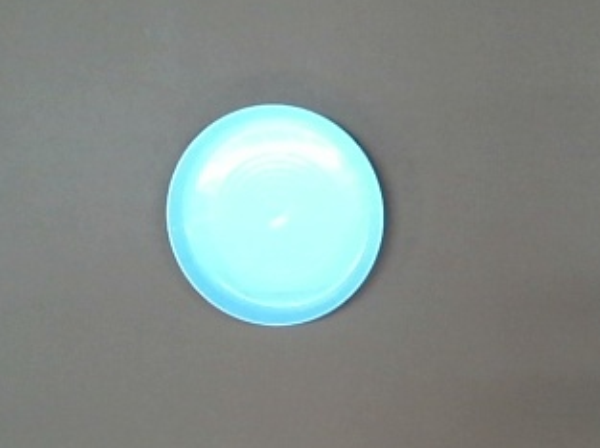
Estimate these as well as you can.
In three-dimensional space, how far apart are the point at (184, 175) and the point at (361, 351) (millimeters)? 213 mm.
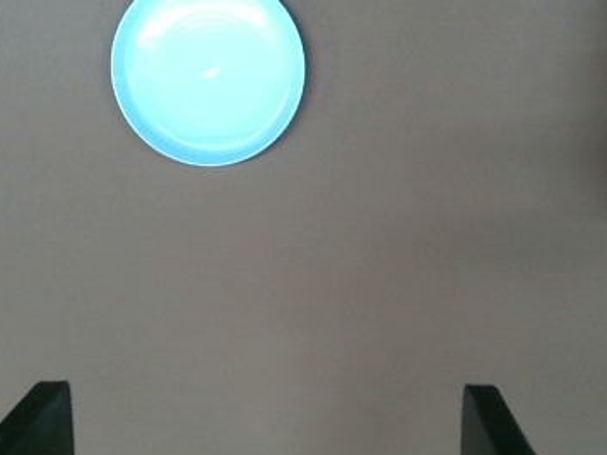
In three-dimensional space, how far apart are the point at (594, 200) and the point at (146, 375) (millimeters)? 490 mm.
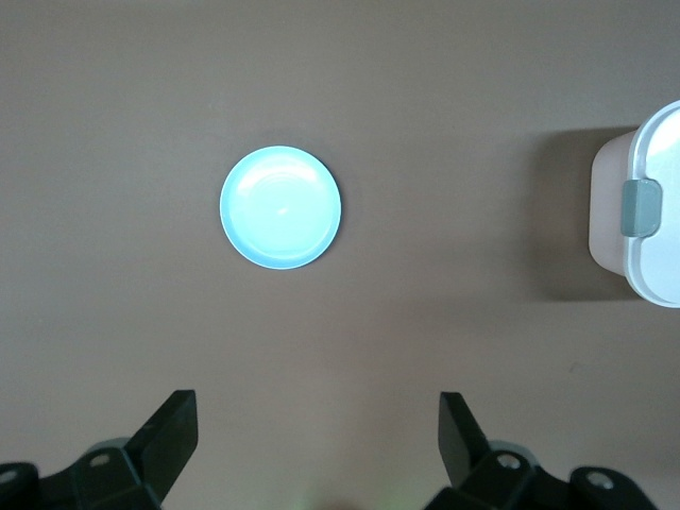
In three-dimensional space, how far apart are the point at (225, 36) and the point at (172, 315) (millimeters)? 440 mm.
